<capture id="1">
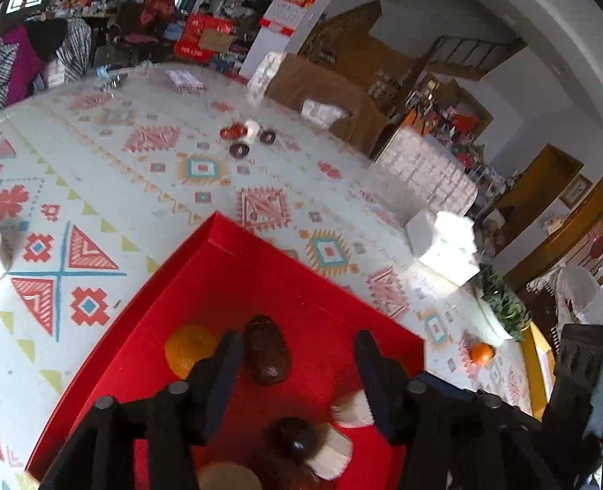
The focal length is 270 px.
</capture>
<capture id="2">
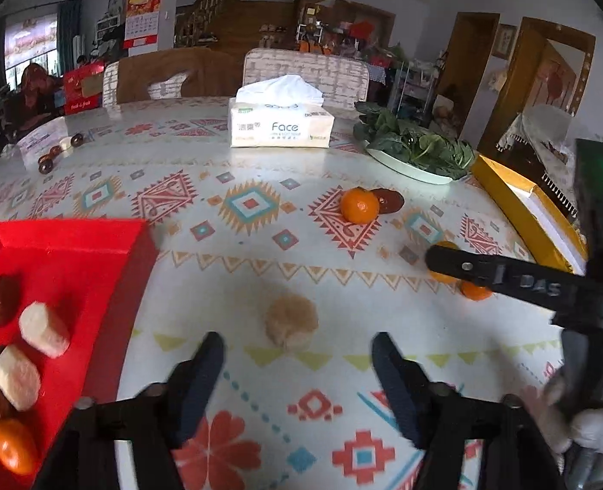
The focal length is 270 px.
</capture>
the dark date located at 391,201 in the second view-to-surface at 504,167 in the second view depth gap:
18.0 centimeters
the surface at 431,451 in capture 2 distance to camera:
4.4 centimeters
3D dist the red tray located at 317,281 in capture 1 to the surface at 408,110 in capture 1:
267.9 centimeters
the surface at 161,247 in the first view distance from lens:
20.5 centimeters
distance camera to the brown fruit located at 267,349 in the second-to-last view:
16.2 centimeters
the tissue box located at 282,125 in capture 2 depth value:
32.3 centimeters
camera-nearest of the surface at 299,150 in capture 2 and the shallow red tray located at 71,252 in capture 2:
the shallow red tray located at 71,252 in capture 2
